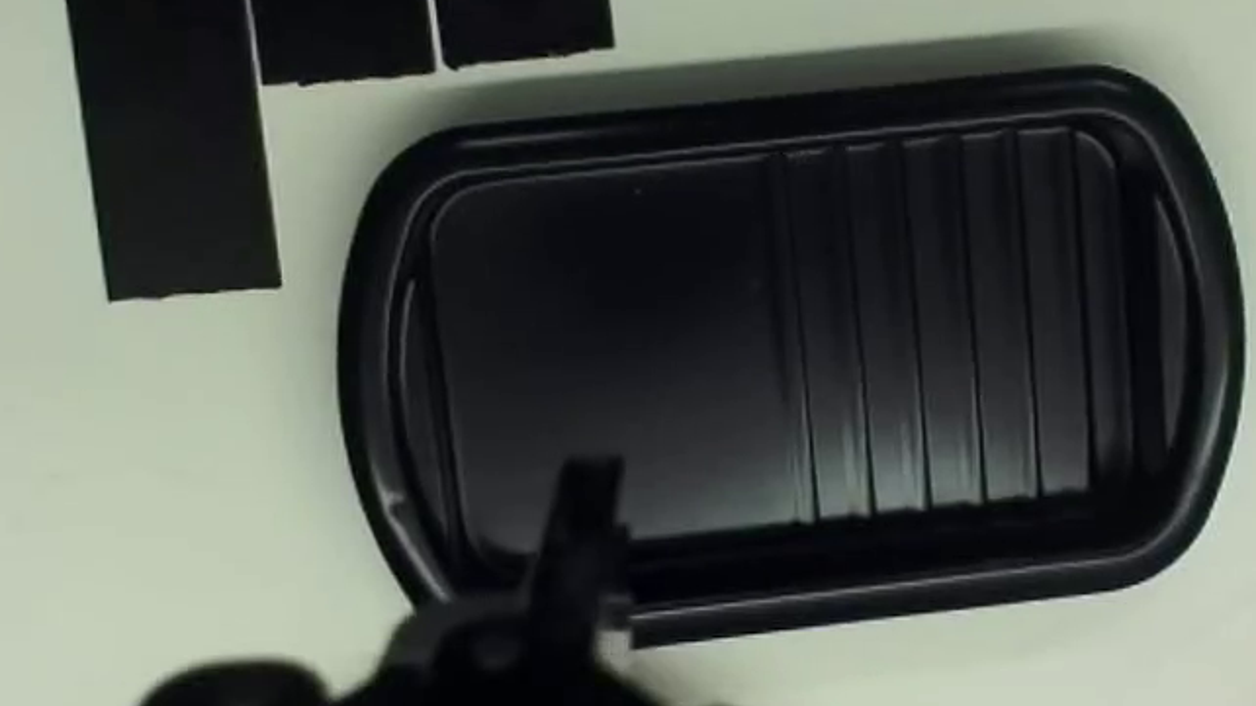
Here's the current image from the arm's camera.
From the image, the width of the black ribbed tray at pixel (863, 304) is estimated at 15.7cm.
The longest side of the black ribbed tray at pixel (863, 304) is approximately 27.0cm.
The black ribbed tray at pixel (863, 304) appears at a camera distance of 43.5cm.
